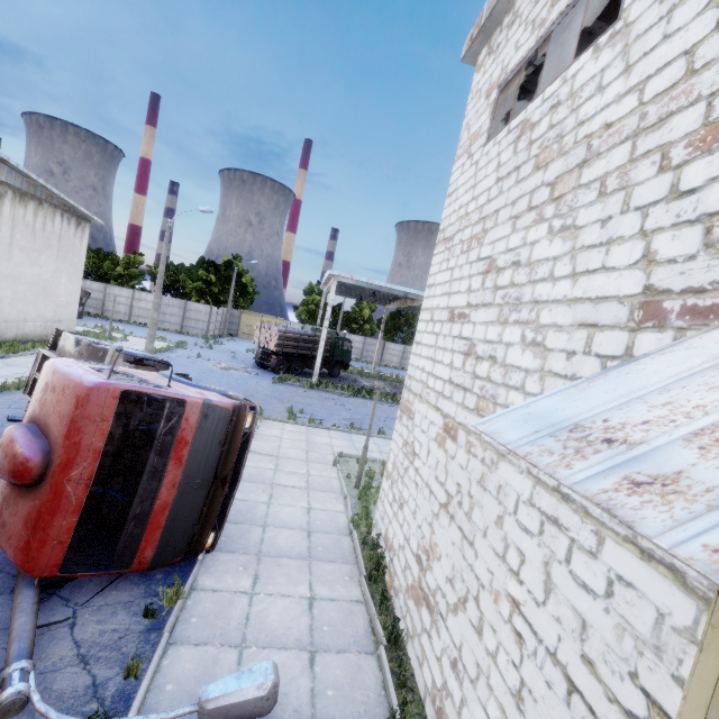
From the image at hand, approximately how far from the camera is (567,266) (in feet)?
12.3

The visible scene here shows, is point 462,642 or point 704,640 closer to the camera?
point 704,640

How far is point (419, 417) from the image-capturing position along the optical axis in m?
7.02

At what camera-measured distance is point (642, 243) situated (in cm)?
295

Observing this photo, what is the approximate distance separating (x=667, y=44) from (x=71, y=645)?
30.0 ft

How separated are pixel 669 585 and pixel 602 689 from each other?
38.6 inches

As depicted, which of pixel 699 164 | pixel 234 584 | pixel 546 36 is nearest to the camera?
pixel 699 164

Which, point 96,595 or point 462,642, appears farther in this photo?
point 96,595

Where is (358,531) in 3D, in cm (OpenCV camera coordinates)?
(-1, 414, 862)

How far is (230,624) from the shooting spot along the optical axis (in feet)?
17.8

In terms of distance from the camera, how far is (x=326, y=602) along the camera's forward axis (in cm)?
624

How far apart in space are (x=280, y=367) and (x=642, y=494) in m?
27.2

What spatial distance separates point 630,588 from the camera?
2.50 meters

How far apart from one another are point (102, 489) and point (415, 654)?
5870 mm

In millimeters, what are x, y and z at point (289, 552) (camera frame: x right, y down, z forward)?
(-1437, 3942, 7355)

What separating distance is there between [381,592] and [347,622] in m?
0.85

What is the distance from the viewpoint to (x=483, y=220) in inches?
233

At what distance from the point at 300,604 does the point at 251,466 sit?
5.40 metres

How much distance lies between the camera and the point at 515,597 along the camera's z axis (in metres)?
3.57

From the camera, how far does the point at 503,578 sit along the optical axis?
3.79 meters

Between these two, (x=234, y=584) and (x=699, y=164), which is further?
(x=234, y=584)

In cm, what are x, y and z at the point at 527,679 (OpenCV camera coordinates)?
(151, 287, 322)

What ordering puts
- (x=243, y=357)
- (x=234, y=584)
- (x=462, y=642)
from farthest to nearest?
(x=243, y=357), (x=234, y=584), (x=462, y=642)
